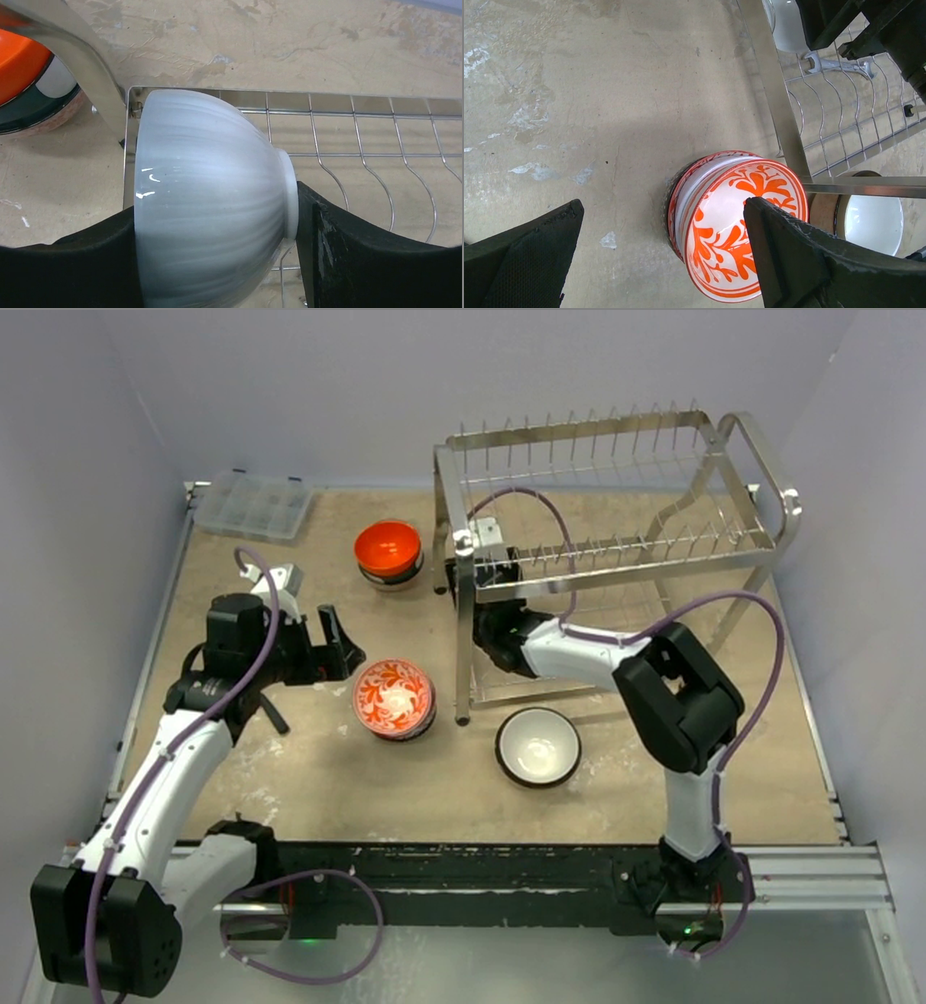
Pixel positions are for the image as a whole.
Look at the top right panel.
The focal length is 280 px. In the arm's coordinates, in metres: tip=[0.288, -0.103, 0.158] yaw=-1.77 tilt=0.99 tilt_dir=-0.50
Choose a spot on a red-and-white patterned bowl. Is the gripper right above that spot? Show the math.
Red-and-white patterned bowl: at (721, 238)
Spot straight below the gripper: (614, 193)
Error right in the picture ≈ 0.085 m
Error up in the picture ≈ -0.040 m
Picture right, in the arm's axes = (cos(yaw), sin(yaw)) = (cos(-1.77), sin(-1.77)) = (-0.198, -0.980)
Picture up, in the arm's axes = (-sin(yaw), cos(yaw)) = (0.980, -0.198)
Move = error right * picture right + error up * picture up = 0.085 * (-0.198, -0.980) + (-0.040) * (0.980, -0.198) = (-0.056, -0.075) m
Target = tip + move = (0.288, -0.103) + (-0.056, -0.075) = (0.232, -0.178) m
Distance to move = sqrt((-0.056)^2 + (-0.075)^2) = 0.094 m
Lined up (within 0.02 m)? 0.094 >= 0.02, so no
